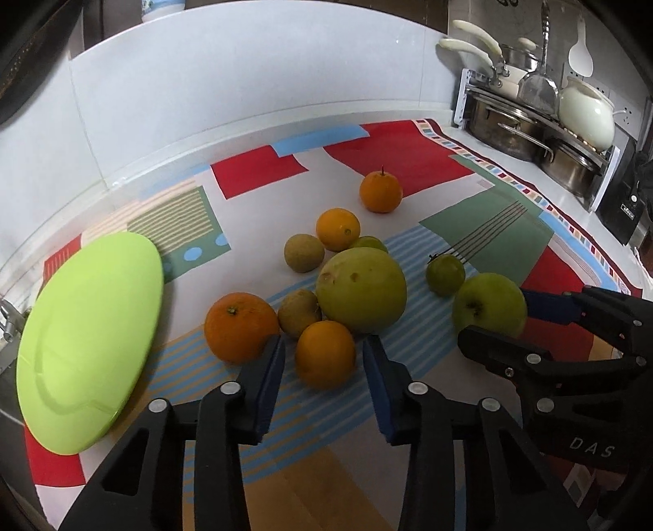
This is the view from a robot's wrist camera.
Input: In the real world, how wide is the lone stemmed orange at x=380, y=192? Answer in millimetres. Leave out the unit.
Output: 40
Input: Which one is more in the foreground, the small orange at x=325, y=354 or the patterned cloth at x=408, y=155?
Output: small orange
Input: Tell me which of the large green fruit at x=362, y=290 and the lone stemmed orange at x=380, y=192 sits nearer to the lens.
Output: large green fruit
